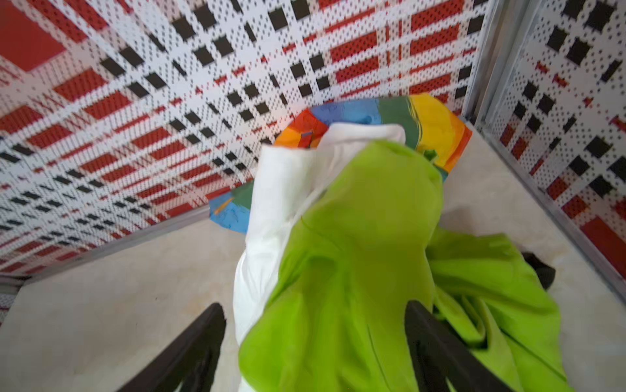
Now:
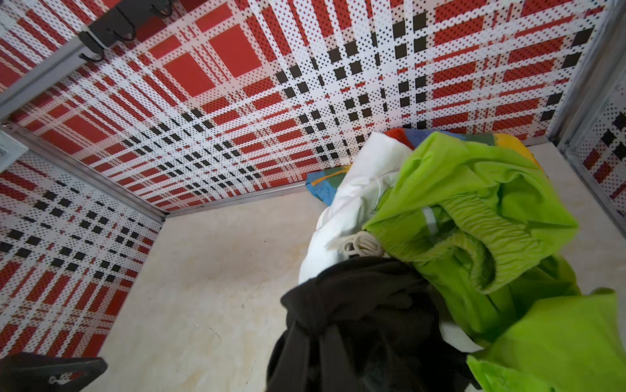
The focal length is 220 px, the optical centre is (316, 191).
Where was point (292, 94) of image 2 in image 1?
[144, 92]
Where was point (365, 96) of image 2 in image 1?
[252, 87]
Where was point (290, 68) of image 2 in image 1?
[121, 52]
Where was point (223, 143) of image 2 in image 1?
[68, 173]
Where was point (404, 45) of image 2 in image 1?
[280, 10]
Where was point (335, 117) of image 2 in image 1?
[221, 118]
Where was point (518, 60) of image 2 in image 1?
[422, 26]
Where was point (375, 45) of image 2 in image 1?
[238, 10]
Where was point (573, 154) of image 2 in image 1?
[489, 131]
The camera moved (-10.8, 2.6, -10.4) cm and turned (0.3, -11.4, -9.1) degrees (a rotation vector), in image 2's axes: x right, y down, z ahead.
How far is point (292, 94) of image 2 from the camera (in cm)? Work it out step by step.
Match in image 1: (144, 92)
Lens distortion: small, but non-square pixels can throw off triangulation
Depth ≈ 46.1 cm
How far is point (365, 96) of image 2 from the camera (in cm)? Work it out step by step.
Match in image 1: (252, 87)
Lens distortion: small, but non-square pixels can throw off triangulation
Depth ≈ 45.5 cm
